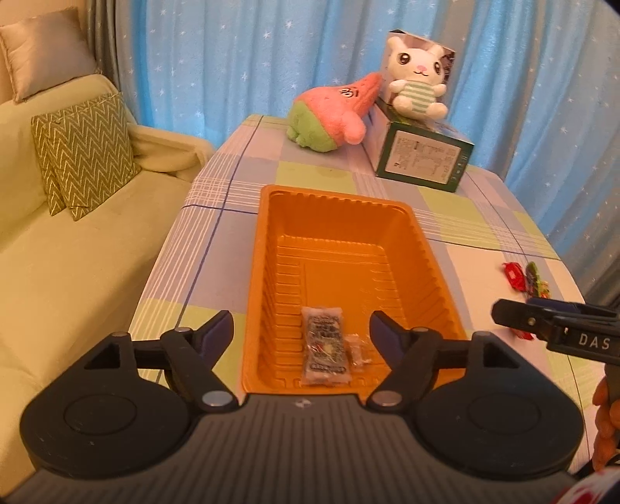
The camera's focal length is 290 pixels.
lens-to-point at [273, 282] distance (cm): 33.0
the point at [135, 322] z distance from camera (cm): 27.2
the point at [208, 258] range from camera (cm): 35.6
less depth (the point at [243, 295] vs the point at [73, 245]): point at [243, 295]
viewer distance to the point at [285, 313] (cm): 31.7
